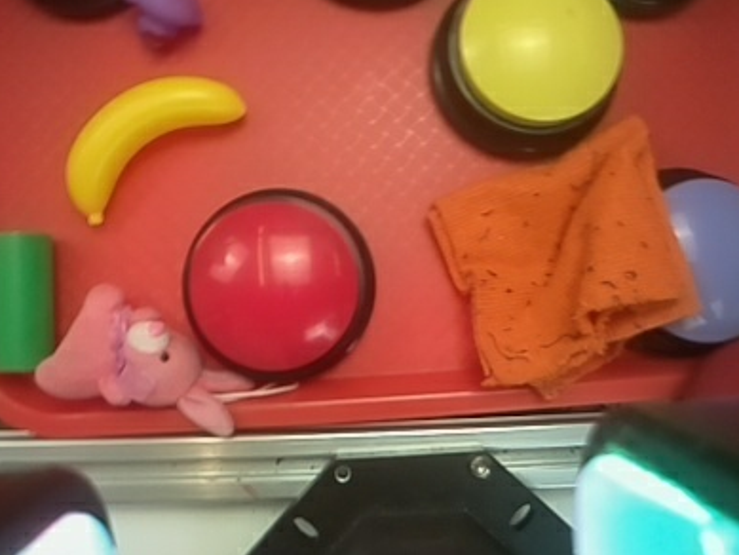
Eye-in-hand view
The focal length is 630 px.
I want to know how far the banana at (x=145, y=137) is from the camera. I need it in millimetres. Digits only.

272

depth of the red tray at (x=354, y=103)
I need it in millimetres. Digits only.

294

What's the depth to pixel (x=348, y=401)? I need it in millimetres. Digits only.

274

